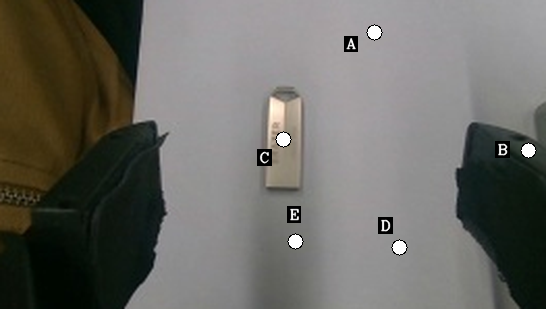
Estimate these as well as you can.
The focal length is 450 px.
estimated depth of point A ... 17 cm
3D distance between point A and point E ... 9 cm
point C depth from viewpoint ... 17 cm
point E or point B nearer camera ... point B
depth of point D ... 16 cm
